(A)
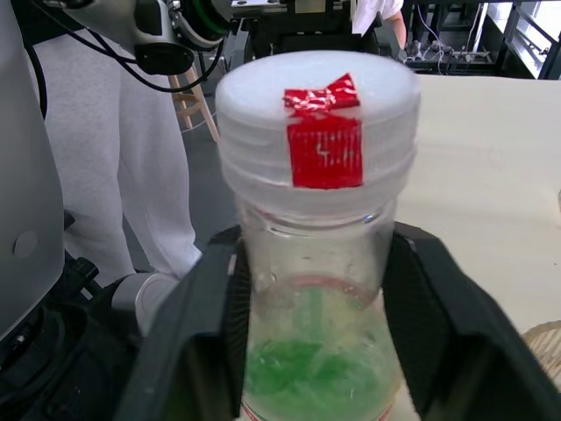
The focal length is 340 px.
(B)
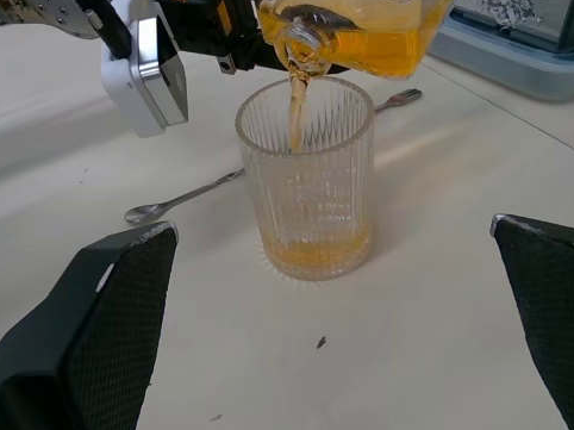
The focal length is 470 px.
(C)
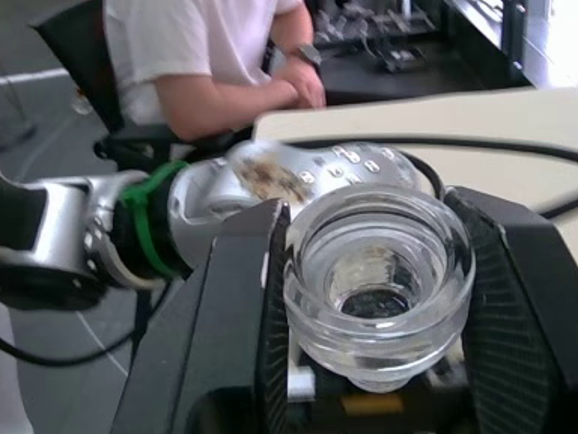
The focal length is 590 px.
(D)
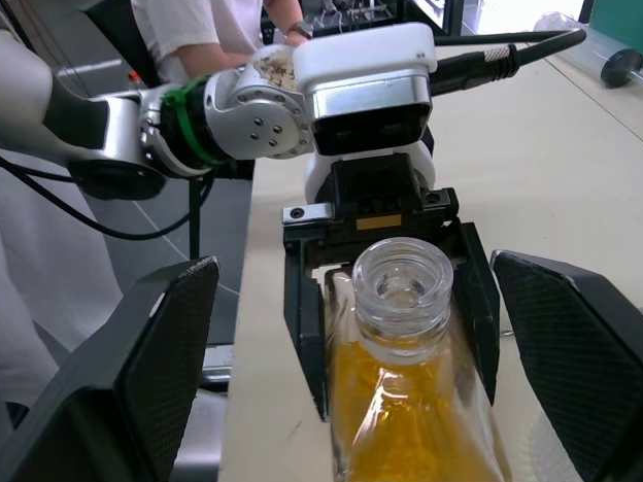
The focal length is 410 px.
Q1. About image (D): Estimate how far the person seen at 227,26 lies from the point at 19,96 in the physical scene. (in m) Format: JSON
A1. {"result_m": 0.763}

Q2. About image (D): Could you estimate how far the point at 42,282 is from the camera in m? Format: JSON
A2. {"result_m": 0.799}

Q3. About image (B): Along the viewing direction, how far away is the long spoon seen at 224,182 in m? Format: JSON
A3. {"result_m": 0.337}

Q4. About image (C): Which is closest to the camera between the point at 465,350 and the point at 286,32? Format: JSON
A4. {"result": "point at 465,350"}

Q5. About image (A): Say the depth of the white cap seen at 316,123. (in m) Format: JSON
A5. {"result_m": 0.058}

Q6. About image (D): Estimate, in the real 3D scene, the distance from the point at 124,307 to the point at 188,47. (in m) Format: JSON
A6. {"result_m": 0.909}

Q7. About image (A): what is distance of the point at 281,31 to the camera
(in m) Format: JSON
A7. {"result_m": 0.210}

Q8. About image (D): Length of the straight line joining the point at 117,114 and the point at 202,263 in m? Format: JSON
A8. {"result_m": 0.245}

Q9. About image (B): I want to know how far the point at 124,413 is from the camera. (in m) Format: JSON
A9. {"result_m": 0.074}

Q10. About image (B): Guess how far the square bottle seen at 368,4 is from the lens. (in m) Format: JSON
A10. {"result_m": 0.197}

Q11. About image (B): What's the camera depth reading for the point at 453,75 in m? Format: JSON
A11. {"result_m": 0.402}

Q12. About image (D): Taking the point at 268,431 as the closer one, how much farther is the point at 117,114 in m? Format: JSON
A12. {"result_m": 0.040}

